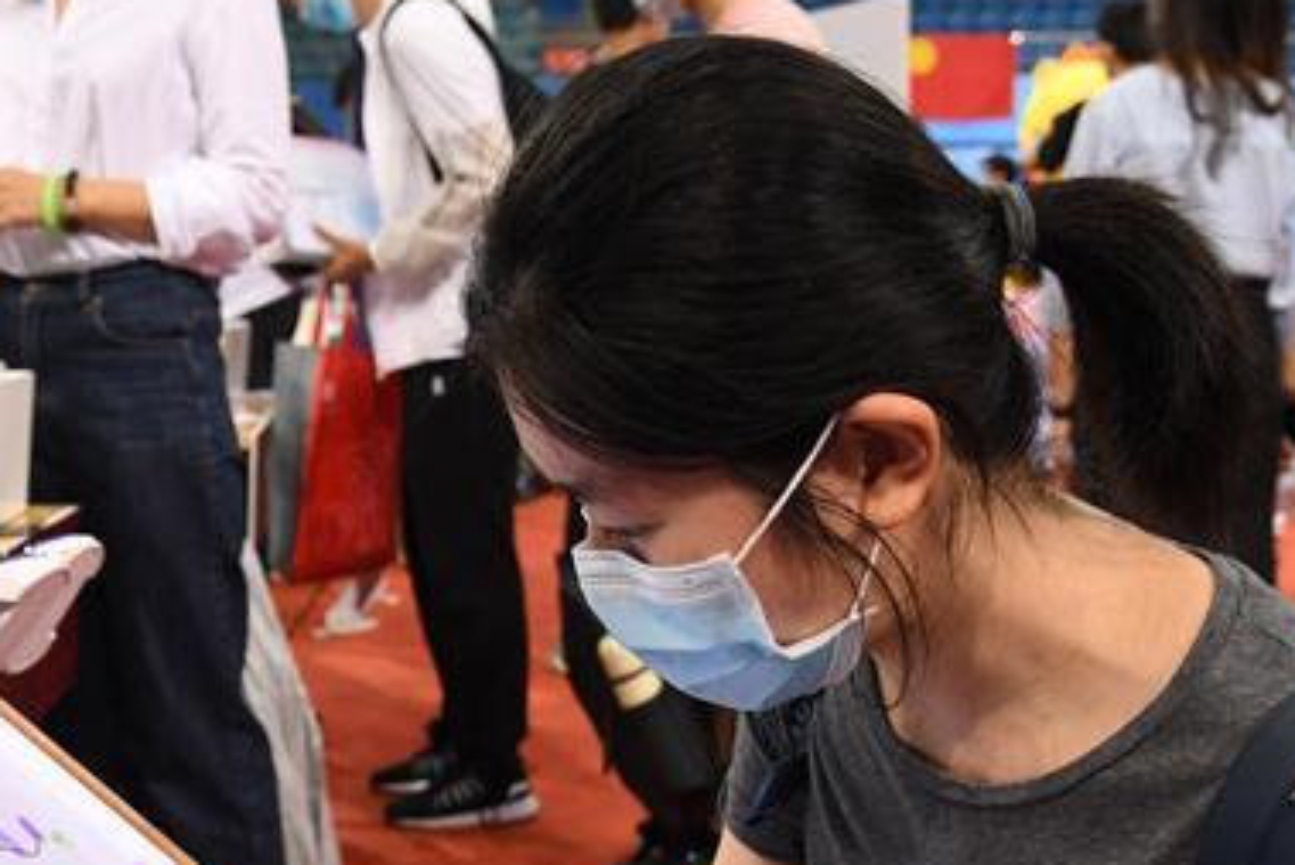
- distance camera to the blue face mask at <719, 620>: 1.3 meters
